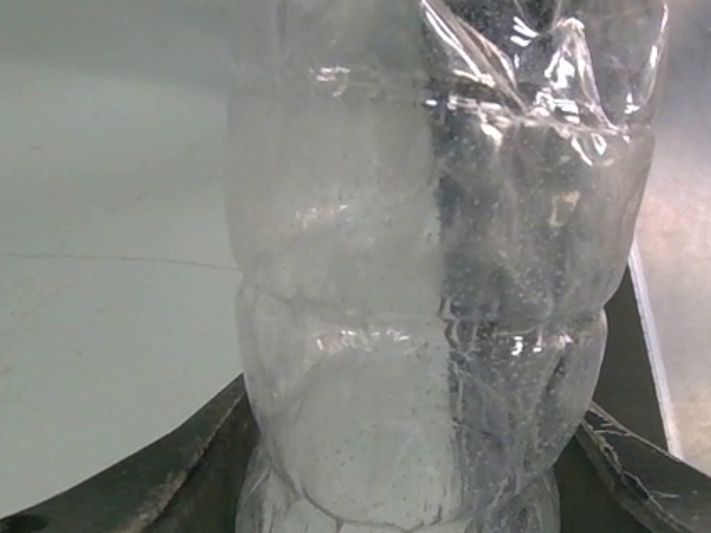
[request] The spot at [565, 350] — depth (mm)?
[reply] 84
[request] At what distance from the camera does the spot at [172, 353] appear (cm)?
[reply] 37.4
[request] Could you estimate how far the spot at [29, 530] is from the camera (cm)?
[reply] 7.3
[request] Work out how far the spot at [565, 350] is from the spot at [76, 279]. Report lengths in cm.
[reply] 34.2
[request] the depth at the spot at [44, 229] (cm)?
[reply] 39.3
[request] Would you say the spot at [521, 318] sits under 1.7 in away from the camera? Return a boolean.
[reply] false
